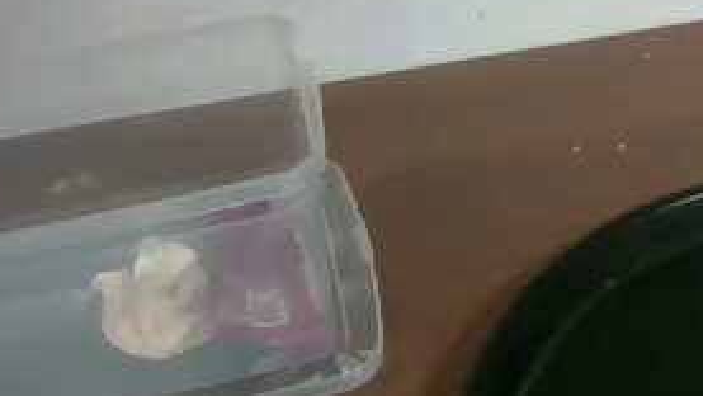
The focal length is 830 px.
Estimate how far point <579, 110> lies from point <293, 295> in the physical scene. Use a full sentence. The direct distance between point <293, 295> and point <579, 110> works out to 11.0in.
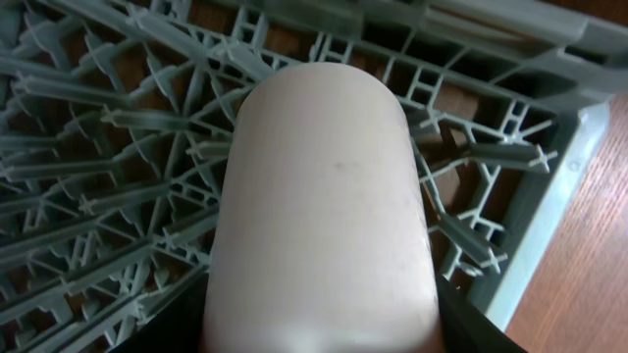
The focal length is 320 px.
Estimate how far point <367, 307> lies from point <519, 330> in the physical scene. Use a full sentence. The direct distance between point <519, 330> and point <367, 307> works out to 9.8in.
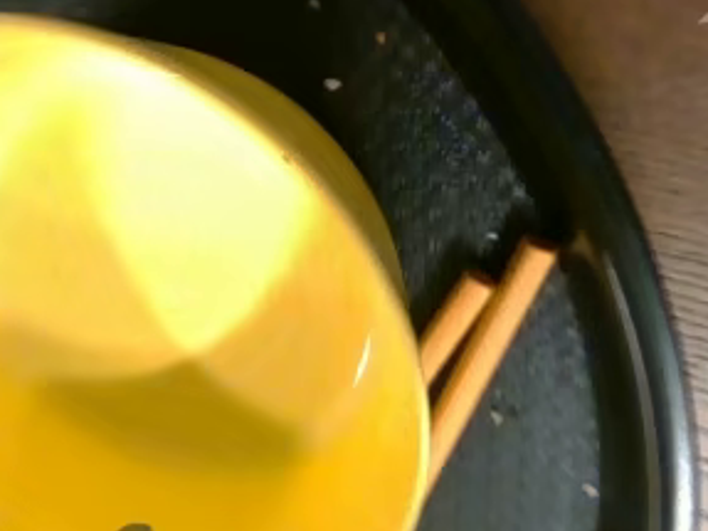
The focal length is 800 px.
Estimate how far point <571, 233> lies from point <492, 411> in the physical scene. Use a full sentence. The direct distance between point <492, 411> and point <571, 233> works out to 1.8in.
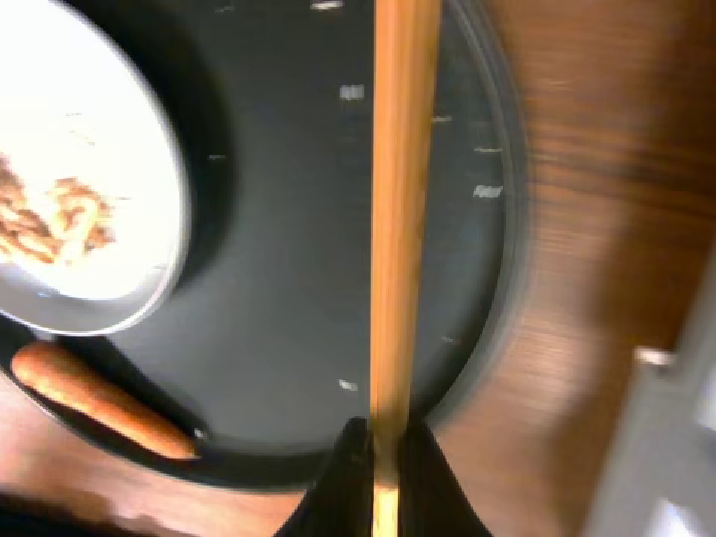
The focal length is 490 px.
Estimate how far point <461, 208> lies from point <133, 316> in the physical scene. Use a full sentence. The direct distance between point <133, 316> and point <461, 208> works out to 7.9in.
